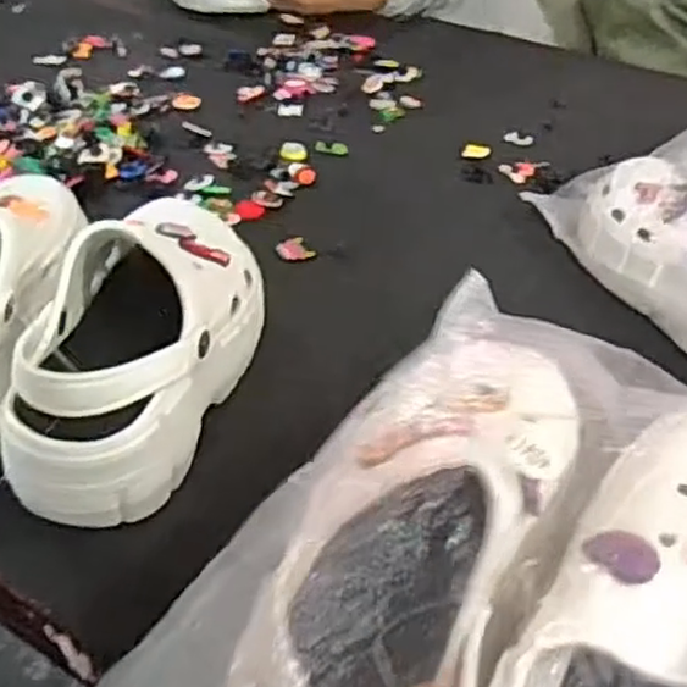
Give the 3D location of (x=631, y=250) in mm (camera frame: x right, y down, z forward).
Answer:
(216, -71, 648)

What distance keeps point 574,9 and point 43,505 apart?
2.082 m

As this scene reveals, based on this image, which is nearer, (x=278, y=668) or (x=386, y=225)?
(x=278, y=668)

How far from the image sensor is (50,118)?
82.2cm

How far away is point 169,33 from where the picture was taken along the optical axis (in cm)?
106.0

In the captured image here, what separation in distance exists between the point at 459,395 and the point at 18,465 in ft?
0.732

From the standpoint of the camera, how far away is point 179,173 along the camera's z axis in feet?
2.541

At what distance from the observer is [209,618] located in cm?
37.0

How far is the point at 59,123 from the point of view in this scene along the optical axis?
0.813m

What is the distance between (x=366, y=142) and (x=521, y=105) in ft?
0.706

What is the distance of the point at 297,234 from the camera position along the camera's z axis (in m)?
0.709

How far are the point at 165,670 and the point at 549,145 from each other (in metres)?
0.680

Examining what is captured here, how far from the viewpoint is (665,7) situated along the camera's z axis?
1.997 m

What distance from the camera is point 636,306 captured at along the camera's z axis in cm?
65.9

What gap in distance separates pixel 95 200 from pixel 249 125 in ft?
0.718

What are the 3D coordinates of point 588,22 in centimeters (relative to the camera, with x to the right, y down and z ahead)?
(61.9, -81.6, 213.9)

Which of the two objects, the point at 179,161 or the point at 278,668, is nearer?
the point at 278,668

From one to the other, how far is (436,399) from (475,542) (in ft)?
0.275

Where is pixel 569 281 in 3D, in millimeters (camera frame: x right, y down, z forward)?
(181, -52, 694)

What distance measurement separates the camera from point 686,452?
36.9 centimetres

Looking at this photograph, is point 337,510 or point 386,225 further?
point 386,225
